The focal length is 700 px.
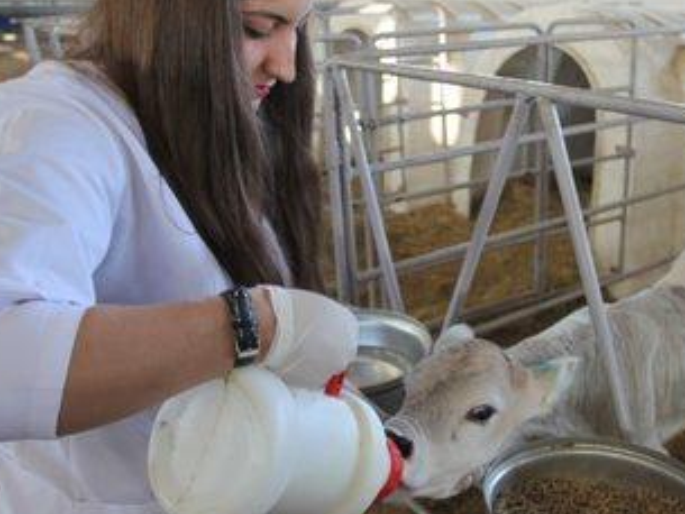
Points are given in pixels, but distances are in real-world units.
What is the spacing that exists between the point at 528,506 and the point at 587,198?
6.04m

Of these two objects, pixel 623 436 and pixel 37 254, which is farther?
pixel 623 436

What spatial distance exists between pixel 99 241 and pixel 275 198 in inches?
21.3

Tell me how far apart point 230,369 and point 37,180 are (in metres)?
0.29

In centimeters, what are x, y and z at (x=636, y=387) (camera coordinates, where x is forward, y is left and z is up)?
(234, -104, -46)

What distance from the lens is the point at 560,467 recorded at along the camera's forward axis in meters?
1.64

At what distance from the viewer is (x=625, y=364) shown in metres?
2.35

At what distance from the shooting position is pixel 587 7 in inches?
212

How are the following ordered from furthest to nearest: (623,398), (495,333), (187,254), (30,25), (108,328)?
(30,25)
(495,333)
(623,398)
(187,254)
(108,328)

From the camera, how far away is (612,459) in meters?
1.59

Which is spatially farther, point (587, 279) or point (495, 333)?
point (495, 333)

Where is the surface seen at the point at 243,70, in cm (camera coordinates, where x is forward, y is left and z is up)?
(101, 13, 26)

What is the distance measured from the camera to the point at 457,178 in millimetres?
6940

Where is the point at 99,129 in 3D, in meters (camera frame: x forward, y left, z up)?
(0.91, 0.29, 0.16)

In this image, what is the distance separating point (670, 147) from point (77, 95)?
15.9 ft

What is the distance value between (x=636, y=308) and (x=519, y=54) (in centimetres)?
420

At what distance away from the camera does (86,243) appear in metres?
0.83

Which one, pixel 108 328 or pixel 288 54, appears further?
pixel 288 54

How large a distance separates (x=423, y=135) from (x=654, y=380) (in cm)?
502

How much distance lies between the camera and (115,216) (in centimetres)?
95

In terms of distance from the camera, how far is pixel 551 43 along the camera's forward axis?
403 centimetres

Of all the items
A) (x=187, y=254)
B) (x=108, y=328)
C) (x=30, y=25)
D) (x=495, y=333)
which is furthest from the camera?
(x=30, y=25)

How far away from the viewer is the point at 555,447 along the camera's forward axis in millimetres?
1629
